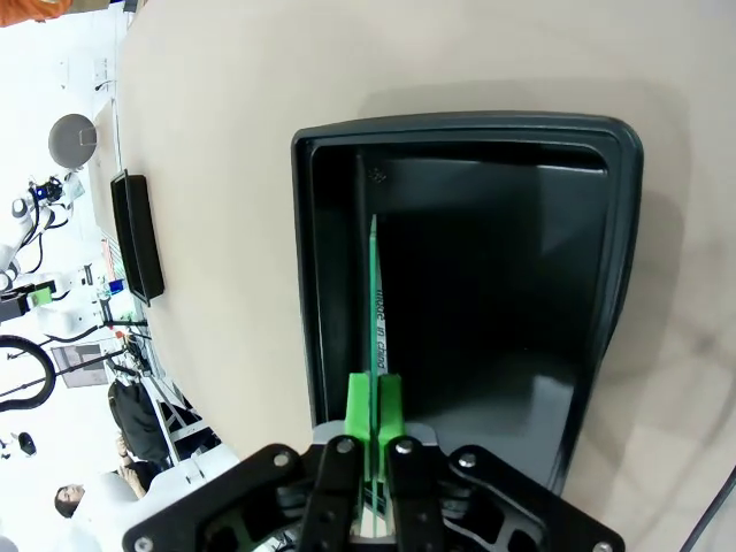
Q: What's the z-distance of pixel x=245, y=322 from the camera?
A: 18.8 cm
B: 33.4 cm
C: 10.6 cm
A: B
Q: Report the depth value at pixel x=259, y=183.
A: 6.8 cm
B: 26.1 cm
C: 50.9 cm
D: 13.3 cm
A: B
Q: Quick one: depth of pixel x=73, y=121?
A: 139.0 cm
B: 276.1 cm
A: A
Q: Is pixel x=645, y=489 more remote from the camera than pixel x=39, y=79?
A: No
B: Yes
A: A
